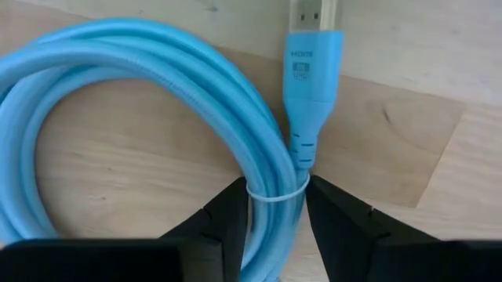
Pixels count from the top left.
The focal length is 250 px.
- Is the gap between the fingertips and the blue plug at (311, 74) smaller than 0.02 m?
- Nope
